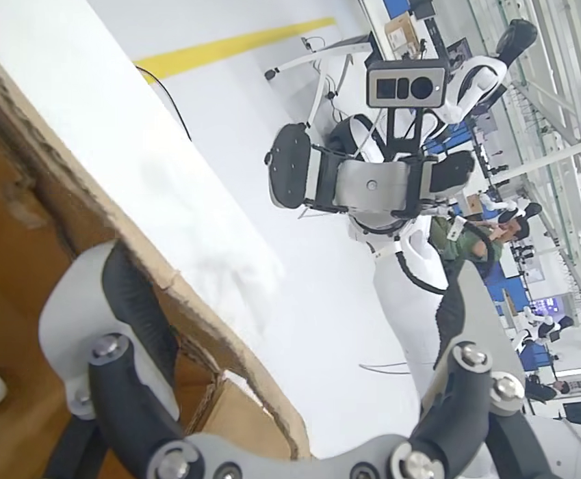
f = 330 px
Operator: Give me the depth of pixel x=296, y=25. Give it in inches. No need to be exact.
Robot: 120
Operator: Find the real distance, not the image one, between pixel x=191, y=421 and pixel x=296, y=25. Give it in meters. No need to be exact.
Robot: 3.55
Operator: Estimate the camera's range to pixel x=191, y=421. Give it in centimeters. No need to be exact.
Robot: 20
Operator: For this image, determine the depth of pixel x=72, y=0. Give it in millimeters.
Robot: 410
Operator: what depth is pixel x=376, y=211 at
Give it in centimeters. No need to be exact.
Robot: 26
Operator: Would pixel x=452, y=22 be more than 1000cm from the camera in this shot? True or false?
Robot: False.
